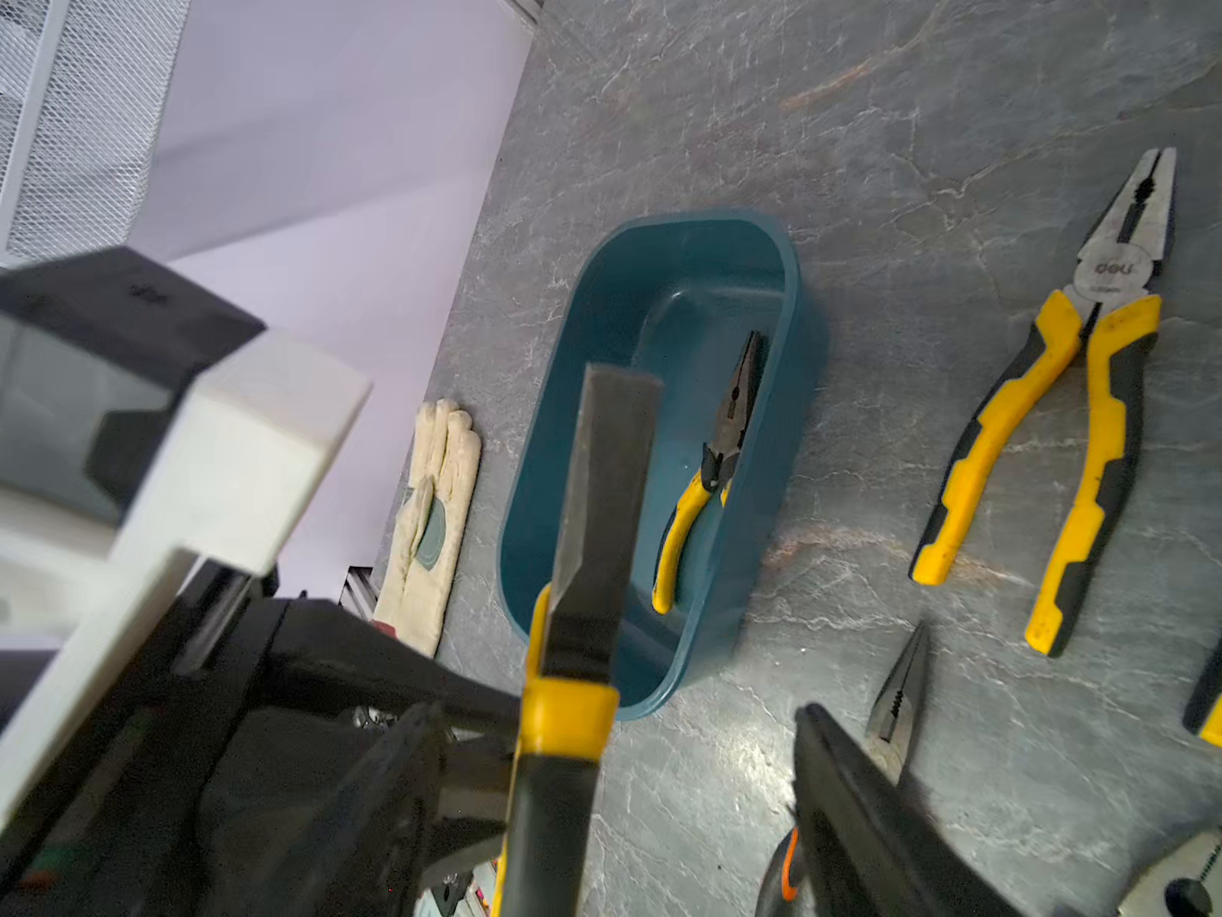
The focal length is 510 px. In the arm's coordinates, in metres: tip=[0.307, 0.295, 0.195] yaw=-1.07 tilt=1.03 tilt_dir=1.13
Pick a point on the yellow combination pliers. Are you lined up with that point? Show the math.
Yellow combination pliers: at (1103, 313)
Going straight down, the gripper lands at: (908, 673)
Offset right in the image ≈ 0.085 m
Offset up in the image ≈ 0.121 m
Image right, in the arm's axes = (cos(yaw), sin(yaw)) = (cos(-1.07), sin(-1.07)) = (0.480, -0.877)
Image up, in the arm's axes = (-sin(yaw), cos(yaw)) = (0.877, 0.480)
Move = offset right * image right + offset up * image up = 0.085 * (0.480, -0.877) + 0.121 * (0.877, 0.480) = (0.147, -0.016) m
Goal = tip + move = (0.307, 0.295) + (0.147, -0.016) = (0.454, 0.279) m
Distance to move = sqrt(0.147^2 + (-0.016)^2) = 0.148 m
Lined up (within 0.02 m)? 0.148 >= 0.02, so no
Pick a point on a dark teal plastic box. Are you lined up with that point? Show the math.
Dark teal plastic box: at (685, 281)
Going straight down, the gripper lands at: (908, 673)
Offset right in the image ≈ -0.098 m
Offset up in the image ≈ 0.217 m
Image right, in the arm's axes = (cos(yaw), sin(yaw)) = (cos(-1.07), sin(-1.07)) = (0.480, -0.877)
Image up, in the arm's axes = (-sin(yaw), cos(yaw)) = (0.877, 0.480)
Move = offset right * image right + offset up * image up = -0.098 * (0.480, -0.877) + 0.217 * (0.877, 0.480) = (0.143, 0.190) m
Goal = tip + move = (0.307, 0.295) + (0.143, 0.190) = (0.450, 0.485) m
Distance to move = sqrt(0.143^2 + 0.190^2) = 0.238 m
Lined up (within 0.02 m)? 0.238 >= 0.02, so no
